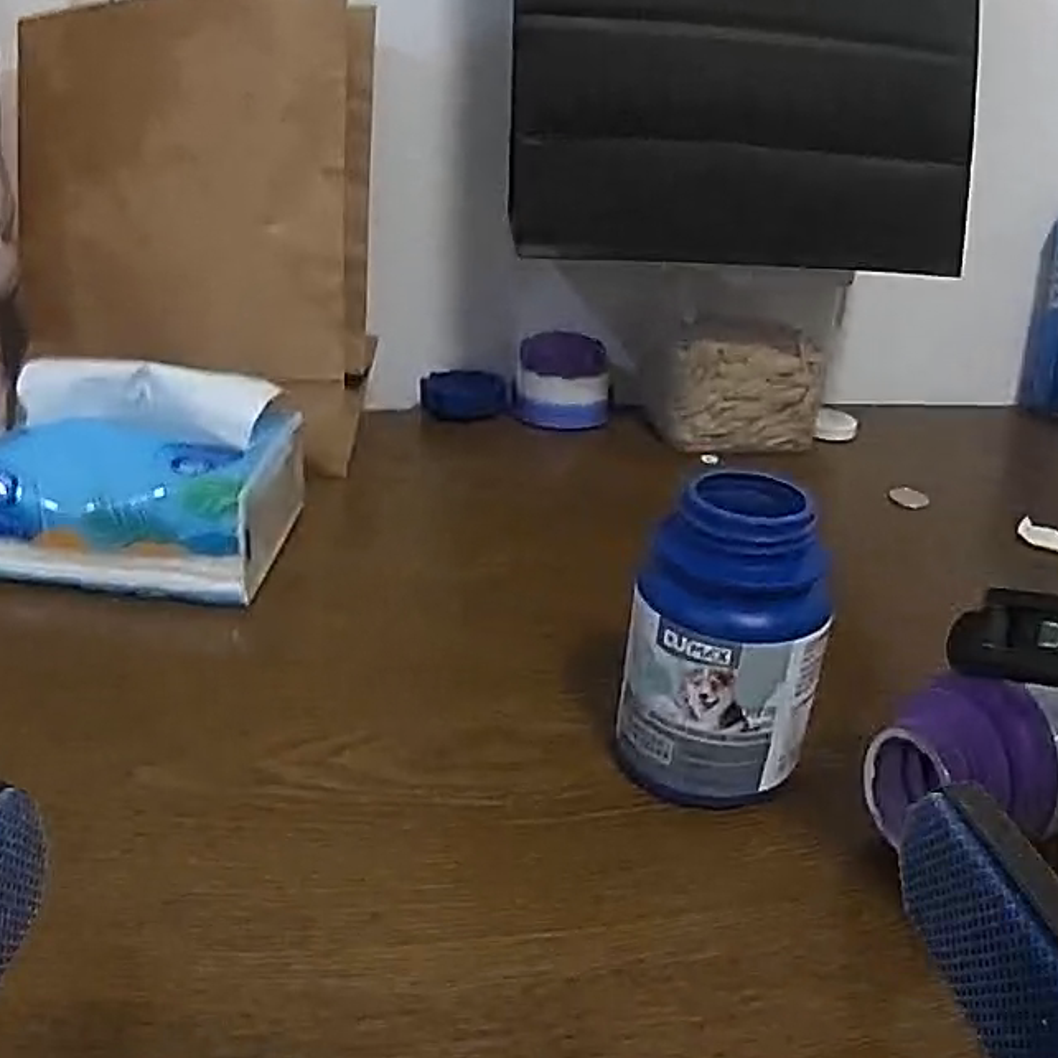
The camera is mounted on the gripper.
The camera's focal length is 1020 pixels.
To end up at the purple bottle at <1057, 755>, should the blue bottle at <727, 599> be nudged left or right? Right
Check this for me: is the blue bottle at <727, 599> narrower than 3 centimeters? No
